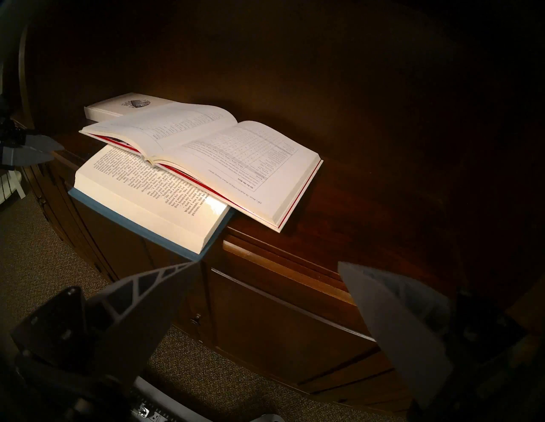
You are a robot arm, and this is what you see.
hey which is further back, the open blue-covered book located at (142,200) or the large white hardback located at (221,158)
The large white hardback.
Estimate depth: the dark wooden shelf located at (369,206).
0.336 meters.
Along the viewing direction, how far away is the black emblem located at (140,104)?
0.472 meters.
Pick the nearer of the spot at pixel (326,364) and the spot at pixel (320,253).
The spot at pixel (320,253).
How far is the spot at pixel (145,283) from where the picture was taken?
0.072 meters.
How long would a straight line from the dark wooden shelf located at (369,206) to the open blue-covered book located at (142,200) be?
0.336 meters.
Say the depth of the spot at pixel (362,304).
0.086 meters.
